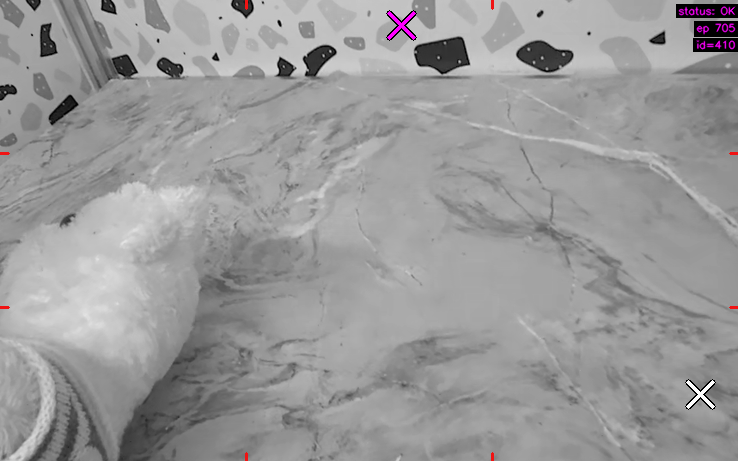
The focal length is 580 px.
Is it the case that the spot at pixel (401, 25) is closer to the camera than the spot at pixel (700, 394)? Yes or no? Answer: no
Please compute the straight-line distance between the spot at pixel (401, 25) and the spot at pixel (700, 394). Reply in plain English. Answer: Roughly 45.4 centimetres in a straight line.
